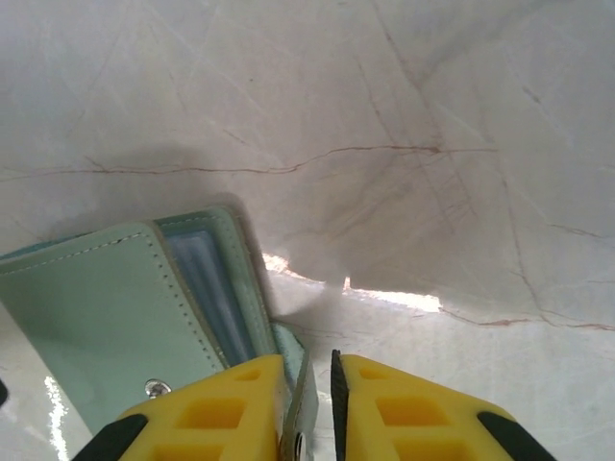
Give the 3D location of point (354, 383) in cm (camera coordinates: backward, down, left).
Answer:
(-7.3, 3.0, -1.0)

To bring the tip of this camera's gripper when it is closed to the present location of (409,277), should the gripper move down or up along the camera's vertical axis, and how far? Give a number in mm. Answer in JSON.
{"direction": "up", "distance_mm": 22}

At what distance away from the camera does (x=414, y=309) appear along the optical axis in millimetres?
111

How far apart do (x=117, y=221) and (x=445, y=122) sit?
0.332ft

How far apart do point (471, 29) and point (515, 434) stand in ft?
0.261

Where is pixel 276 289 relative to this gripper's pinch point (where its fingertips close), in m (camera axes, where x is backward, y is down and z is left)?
(-0.025, -0.017, 0.010)

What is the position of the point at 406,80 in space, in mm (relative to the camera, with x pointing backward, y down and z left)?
(-89, -36, -24)

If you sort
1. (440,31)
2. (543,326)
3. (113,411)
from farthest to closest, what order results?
(113,411)
(543,326)
(440,31)

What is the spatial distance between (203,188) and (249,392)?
0.061 meters

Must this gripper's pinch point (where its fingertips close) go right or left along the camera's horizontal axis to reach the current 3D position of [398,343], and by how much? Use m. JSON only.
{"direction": "right", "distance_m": 0.028}

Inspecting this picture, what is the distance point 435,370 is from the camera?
117 millimetres

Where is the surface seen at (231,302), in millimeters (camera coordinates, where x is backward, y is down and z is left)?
(-110, 20, 21)

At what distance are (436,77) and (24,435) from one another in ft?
0.757

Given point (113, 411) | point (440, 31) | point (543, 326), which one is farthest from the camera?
point (113, 411)

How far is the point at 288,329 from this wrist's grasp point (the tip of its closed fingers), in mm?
29

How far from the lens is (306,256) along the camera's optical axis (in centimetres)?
11.2

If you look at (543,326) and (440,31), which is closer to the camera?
(440,31)

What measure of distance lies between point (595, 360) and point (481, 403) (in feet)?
0.213

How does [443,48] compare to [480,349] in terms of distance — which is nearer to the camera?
[443,48]

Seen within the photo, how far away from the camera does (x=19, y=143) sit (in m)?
0.118

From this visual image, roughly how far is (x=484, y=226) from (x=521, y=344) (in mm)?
39

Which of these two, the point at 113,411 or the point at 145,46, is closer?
the point at 145,46

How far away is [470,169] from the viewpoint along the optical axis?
9.3cm

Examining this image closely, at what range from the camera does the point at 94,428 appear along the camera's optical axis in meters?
0.137

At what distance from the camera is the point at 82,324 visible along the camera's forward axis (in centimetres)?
11.4

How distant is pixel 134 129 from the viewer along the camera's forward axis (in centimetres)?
10.8

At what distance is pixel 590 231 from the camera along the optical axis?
93mm
